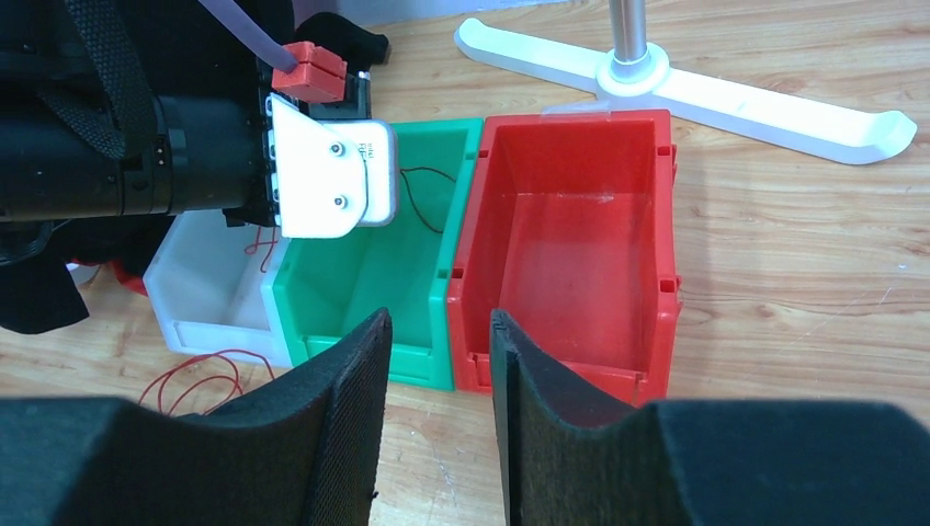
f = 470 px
- Measure the sideways offset of the green plastic bin near (x=360, y=273) from the jaws. No need to be exact.
- Laterally, the green plastic bin near (x=360, y=273) lies away from the gripper tips by 8 centimeters left.
- Forward distance along the gripper's axis, fingertips to the green plastic bin near (x=360, y=273)? No need to be exact.
- The fingertips would come level with the green plastic bin near (x=360, y=273) after a forward move of 16 centimeters.
